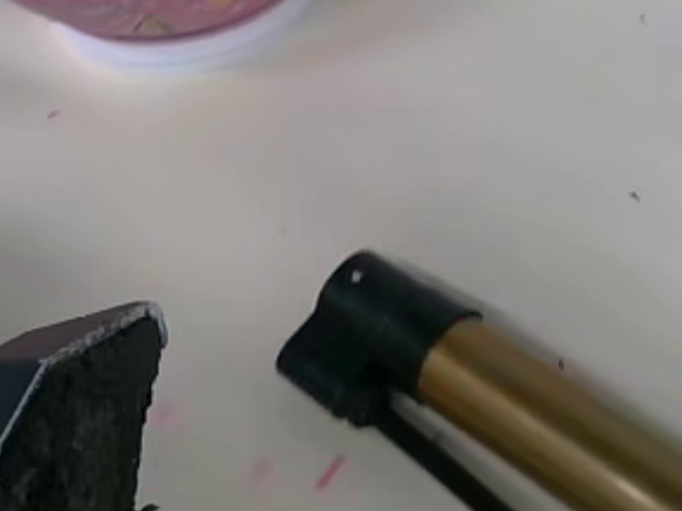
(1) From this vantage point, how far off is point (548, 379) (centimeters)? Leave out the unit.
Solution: 24.1
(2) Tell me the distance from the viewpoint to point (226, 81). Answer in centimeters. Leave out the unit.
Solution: 37.2
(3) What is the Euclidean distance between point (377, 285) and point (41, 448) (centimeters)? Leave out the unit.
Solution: 19.6
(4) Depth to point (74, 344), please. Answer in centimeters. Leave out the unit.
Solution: 7.9
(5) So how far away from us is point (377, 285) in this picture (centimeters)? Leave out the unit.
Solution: 26.4
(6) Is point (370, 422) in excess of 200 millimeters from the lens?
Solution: yep
